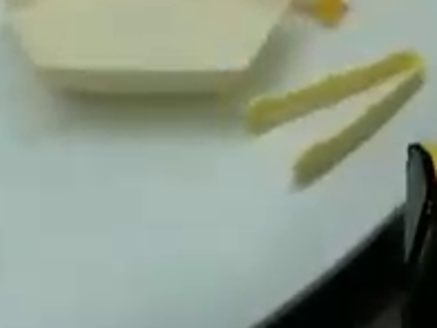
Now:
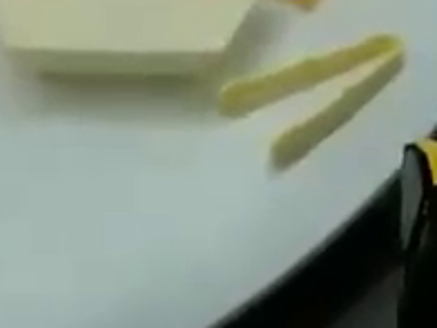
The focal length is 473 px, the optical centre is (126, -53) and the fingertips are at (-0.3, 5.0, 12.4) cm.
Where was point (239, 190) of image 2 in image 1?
[260, 206]
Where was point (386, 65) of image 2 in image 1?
[408, 82]
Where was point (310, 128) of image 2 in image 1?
[333, 144]
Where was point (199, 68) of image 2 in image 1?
[223, 85]
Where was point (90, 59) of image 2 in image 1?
[115, 77]
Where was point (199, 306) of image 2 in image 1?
[219, 321]
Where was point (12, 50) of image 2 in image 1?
[36, 68]
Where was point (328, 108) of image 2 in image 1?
[352, 125]
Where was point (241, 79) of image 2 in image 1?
[265, 96]
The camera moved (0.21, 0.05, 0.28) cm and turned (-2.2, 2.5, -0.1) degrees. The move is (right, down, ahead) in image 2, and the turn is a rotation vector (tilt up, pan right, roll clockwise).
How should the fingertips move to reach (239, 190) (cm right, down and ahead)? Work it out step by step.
In image 1: (260, 206)
Lens distortion: too large to triangulate
Estimated depth ≈ 20.0 cm
Right of the camera ≈ 5.4 cm
Down from the camera ≈ 11.7 cm
From the fingertips = (right, down, depth) − fingertips = (5.4, 11.7, 20.0) − (-0.3, 5.0, 12.4) = (5.7, 6.7, 7.6) cm
Would the fingertips close on that exact spot? no
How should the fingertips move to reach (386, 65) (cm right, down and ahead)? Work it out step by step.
In image 1: (408, 82)
Lens distortion: too large to triangulate
Estimated depth ≈ 26.3 cm
Right of the camera ≈ 16.7 cm
Down from the camera ≈ 7.6 cm
From the fingertips = (right, down, depth) − fingertips = (16.7, 7.6, 26.3) − (-0.3, 5.0, 12.4) = (17.0, 2.6, 13.9) cm
Would the fingertips close on that exact spot? no
